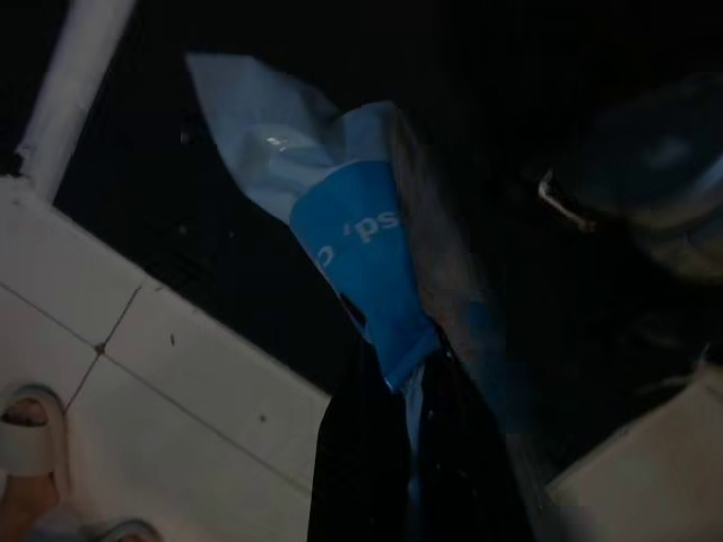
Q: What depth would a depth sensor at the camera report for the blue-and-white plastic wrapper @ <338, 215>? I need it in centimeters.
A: 10 cm from the camera.
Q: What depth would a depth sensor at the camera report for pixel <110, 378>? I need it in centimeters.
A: 77 cm from the camera.
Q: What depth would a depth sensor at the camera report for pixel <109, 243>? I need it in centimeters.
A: 72 cm from the camera.
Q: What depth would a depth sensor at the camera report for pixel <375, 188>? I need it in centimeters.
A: 10 cm from the camera.
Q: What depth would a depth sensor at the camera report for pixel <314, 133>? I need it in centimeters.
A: 11 cm from the camera.
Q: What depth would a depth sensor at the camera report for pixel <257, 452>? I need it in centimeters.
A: 77 cm from the camera.
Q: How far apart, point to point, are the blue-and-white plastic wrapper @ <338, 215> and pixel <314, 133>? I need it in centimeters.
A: The distance is about 2 cm.
